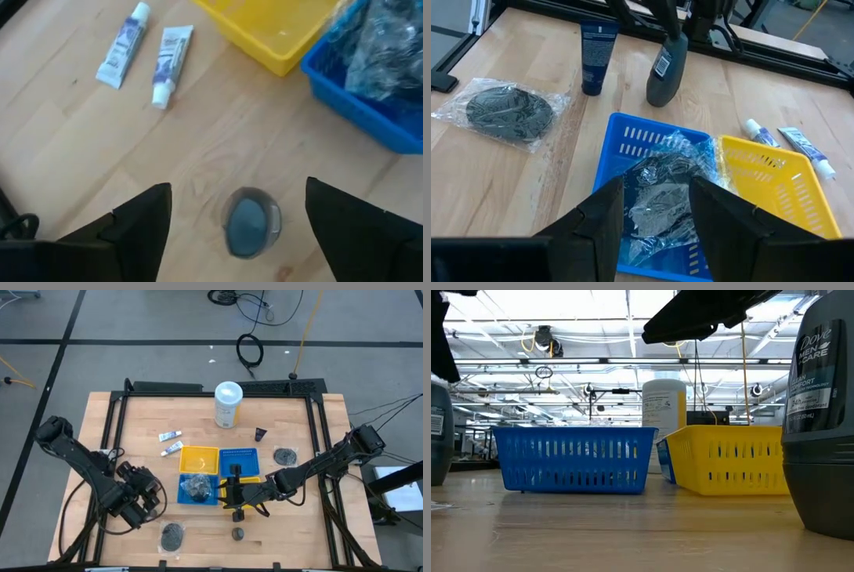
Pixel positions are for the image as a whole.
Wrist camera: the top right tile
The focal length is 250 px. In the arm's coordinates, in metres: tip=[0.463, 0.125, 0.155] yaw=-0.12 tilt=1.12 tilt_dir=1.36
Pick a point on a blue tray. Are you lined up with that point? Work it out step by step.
Blue tray: pixel (638, 131)
Going straight down, the gripper lands at: (611, 280)
Offset right in the picture ≈ 0.016 m
Offset up in the picture ≈ 0.137 m
Picture right, in the arm's axes = (cos(yaw), sin(yaw)) = (cos(-0.12), sin(-0.12)) = (0.993, -0.120)
Picture up, in the arm's axes = (-sin(yaw), cos(yaw)) = (0.120, 0.993)
Move = offset right × picture right + offset up × picture up = 0.016 × (0.993, -0.120) + 0.137 × (0.120, 0.993) = (0.032, 0.134) m
Goal = tip + move = (0.463, 0.125) + (0.032, 0.134) = (0.495, 0.259) m
Length of the move = √(0.032² + 0.134²) = 0.138 m
Lined up (within 0.02 m)? 0.138 ≥ 0.02, so no
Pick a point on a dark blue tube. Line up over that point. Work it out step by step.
Dark blue tube: pixel (598, 47)
Going straight down, the gripper lands at: (611, 280)
Offset right in the picture ≈ -0.040 m
Offset up in the picture ≈ 0.232 m
Picture right, in the arm's axes = (cos(yaw), sin(yaw)) = (cos(-0.12), sin(-0.12)) = (0.993, -0.120)
Picture up, in the arm's axes = (-sin(yaw), cos(yaw)) = (0.120, 0.993)
Move = offset right × picture right + offset up × picture up = -0.040 × (0.993, -0.120) + 0.232 × (0.120, 0.993) = (-0.012, 0.235) m
Goal = tip + move = (0.463, 0.125) + (-0.012, 0.235) = (0.451, 0.360) m
Length of the move = √((-0.012)² + 0.235²) = 0.235 m
Already lined up (within 0.02 m)? 0.235 ≥ 0.02, so no
